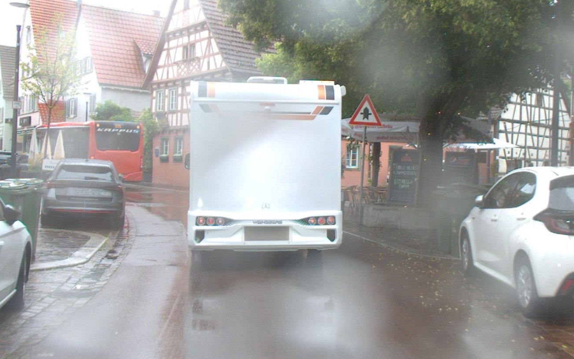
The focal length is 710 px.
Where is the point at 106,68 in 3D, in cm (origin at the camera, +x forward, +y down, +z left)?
(4748, -701, 1188)

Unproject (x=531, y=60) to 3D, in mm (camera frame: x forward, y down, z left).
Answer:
(13327, -2175, -4698)

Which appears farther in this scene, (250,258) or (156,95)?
(156,95)

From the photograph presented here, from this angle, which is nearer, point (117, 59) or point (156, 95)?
point (156, 95)

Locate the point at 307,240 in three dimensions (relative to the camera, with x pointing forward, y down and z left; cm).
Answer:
(1004, 82, -30)

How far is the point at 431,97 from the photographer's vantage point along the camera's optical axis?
56.7 feet

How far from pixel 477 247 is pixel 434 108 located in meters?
8.53

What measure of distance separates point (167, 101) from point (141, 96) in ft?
32.1

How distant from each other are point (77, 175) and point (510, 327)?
10104 mm

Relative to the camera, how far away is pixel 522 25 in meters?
12.3

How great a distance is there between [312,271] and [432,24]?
204 inches

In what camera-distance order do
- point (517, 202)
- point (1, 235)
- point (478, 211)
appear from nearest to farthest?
point (1, 235)
point (517, 202)
point (478, 211)

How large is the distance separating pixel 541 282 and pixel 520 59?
24.9 ft

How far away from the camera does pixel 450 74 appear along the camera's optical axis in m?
16.0

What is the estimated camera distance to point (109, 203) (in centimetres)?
1543

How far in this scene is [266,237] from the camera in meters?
9.94

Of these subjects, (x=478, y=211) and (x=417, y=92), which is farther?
(x=417, y=92)

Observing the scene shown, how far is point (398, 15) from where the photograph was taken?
499 inches

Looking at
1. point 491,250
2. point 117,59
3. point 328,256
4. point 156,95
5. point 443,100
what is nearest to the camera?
point 491,250

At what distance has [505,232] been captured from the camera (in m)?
8.06

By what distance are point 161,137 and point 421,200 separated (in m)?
25.4

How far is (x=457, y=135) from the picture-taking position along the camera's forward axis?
1787 centimetres

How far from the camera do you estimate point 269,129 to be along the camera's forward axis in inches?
394
